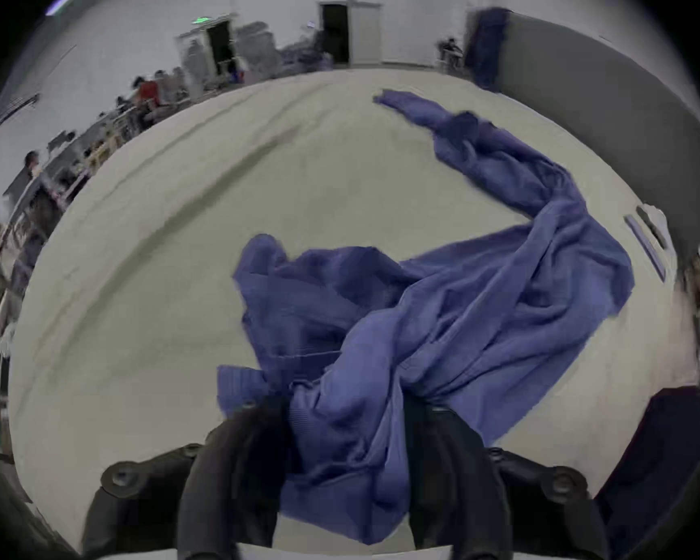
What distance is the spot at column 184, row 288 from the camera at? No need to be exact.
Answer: Close to 16 cm.
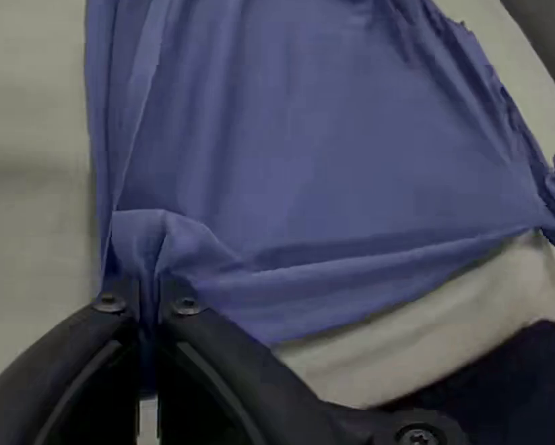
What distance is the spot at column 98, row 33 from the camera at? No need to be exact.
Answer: Close to 18 cm.
